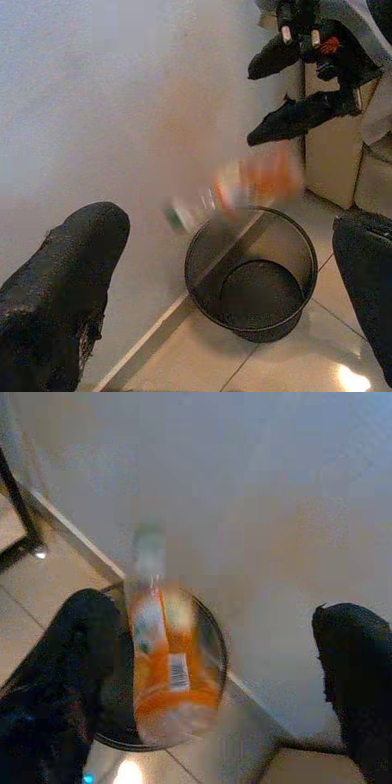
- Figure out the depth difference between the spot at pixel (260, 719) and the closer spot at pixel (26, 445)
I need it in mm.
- 123 mm
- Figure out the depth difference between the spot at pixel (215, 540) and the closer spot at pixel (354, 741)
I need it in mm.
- 317 mm
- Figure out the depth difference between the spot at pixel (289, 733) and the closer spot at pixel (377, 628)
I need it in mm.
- 597 mm
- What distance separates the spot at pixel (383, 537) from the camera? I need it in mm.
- 249 mm
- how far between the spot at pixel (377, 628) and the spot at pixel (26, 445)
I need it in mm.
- 674 mm
